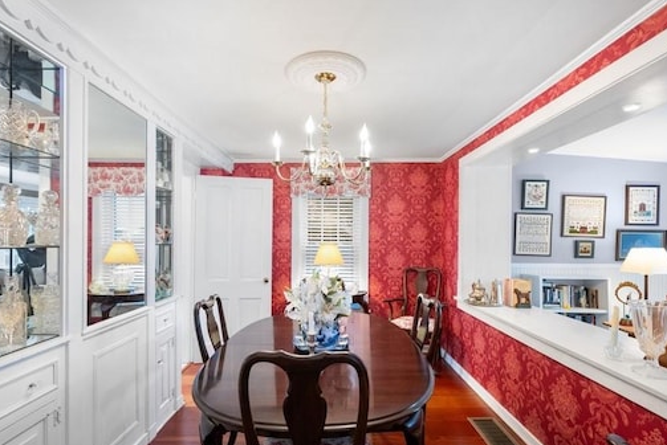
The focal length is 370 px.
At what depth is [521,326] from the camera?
2.62 meters

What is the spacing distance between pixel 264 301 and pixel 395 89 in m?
2.75

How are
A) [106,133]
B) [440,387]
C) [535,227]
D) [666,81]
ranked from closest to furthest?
1. [666,81]
2. [106,133]
3. [440,387]
4. [535,227]

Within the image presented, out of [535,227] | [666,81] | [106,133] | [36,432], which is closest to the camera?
[36,432]

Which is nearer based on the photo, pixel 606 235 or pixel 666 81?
pixel 666 81

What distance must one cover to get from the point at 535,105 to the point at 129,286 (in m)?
2.93

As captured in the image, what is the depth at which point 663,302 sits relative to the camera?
162 centimetres

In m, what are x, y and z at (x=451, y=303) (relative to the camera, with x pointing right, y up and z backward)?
(1.35, -0.94, -4.18)

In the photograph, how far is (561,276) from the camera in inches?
174

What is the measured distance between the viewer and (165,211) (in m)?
2.76

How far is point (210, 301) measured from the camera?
2399 millimetres

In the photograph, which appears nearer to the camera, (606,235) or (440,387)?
(440,387)

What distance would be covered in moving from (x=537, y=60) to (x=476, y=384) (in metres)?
2.73

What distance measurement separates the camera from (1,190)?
152cm

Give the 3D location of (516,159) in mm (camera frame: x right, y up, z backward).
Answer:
(1700, 578, -3480)

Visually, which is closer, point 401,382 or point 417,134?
point 401,382

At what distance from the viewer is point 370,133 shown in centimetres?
345

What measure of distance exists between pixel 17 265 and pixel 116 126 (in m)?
1.00

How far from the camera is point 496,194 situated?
3.76 meters

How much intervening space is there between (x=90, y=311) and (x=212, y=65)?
1513 mm

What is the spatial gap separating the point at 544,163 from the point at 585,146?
47cm

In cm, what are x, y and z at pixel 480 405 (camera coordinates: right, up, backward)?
(125, -157, -307)

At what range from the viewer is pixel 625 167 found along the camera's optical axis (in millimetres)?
4682
